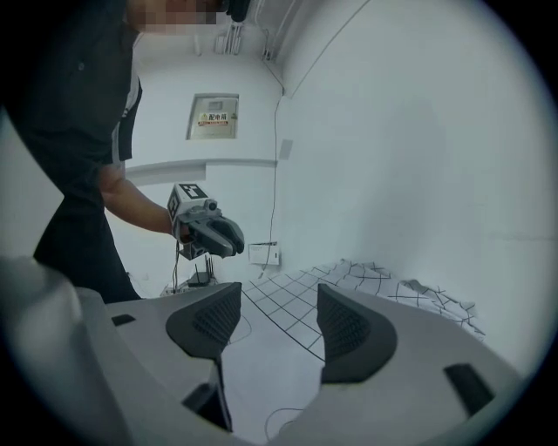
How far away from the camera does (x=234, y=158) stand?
1.071m

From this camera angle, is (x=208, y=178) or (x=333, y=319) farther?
(x=208, y=178)

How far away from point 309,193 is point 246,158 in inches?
26.06

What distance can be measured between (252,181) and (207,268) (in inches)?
35.74

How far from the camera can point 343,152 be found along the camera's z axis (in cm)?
59.4

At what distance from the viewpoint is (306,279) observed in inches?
19.14

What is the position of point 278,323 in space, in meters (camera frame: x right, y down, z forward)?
(-0.005, 0.254, 0.278)

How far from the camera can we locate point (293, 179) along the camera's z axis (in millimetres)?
1090

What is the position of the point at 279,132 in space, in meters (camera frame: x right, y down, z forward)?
(-0.010, -0.841, 1.121)

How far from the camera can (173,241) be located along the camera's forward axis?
1.075 meters

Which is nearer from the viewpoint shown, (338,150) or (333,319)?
(333,319)

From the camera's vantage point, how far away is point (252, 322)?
28.0cm

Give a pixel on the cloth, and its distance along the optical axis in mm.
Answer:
(367, 280), 418 mm

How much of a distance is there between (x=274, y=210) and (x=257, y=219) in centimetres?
18.0

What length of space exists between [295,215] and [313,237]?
0.279 m

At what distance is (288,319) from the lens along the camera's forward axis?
292mm

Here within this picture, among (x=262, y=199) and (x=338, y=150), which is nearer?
(x=338, y=150)

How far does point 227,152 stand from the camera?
1037mm
